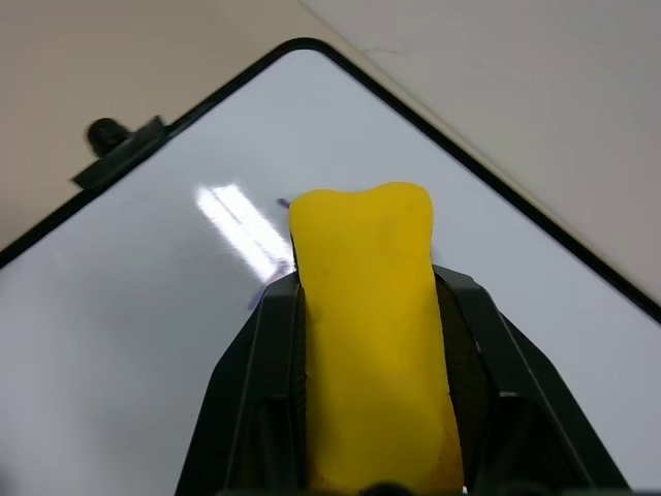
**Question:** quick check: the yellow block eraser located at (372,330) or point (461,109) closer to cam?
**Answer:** The yellow block eraser located at (372,330) is in front.

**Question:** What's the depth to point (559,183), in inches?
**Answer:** Roughly 5.4 in from the viewpoint.

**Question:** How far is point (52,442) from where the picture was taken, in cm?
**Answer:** 10.1 cm.

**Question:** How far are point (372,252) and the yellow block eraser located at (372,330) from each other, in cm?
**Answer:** Estimated: 1.8 cm.

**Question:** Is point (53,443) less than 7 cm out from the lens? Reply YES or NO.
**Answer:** NO

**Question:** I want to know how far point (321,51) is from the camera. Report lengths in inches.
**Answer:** Roughly 5.6 in from the viewpoint.

